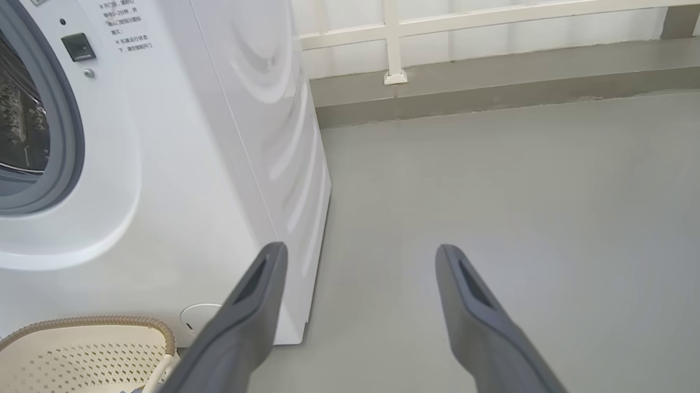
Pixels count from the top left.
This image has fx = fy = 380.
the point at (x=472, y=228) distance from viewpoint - 71.6 cm
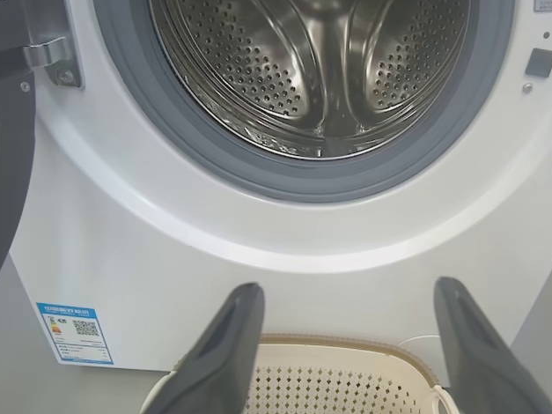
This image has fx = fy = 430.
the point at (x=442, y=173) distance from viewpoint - 40.0 cm
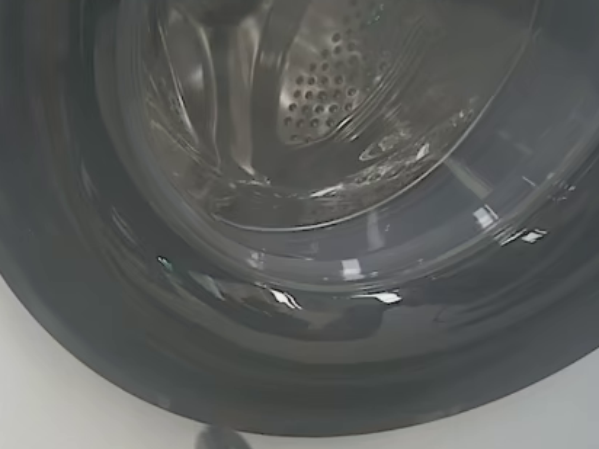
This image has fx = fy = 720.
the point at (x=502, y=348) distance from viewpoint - 51.1 cm
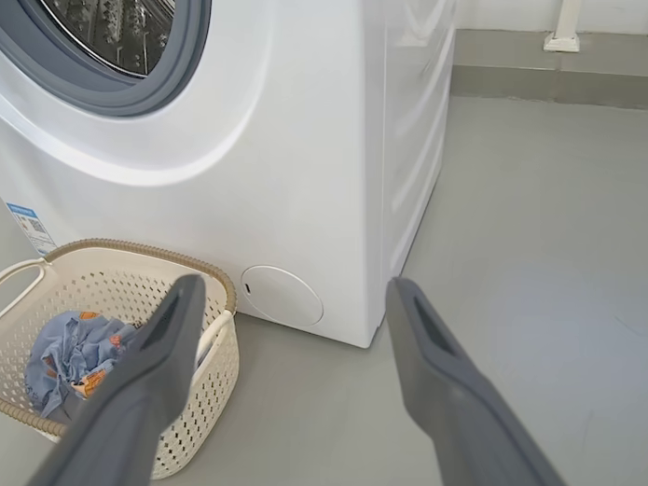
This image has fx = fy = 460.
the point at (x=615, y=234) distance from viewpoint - 70.2 cm
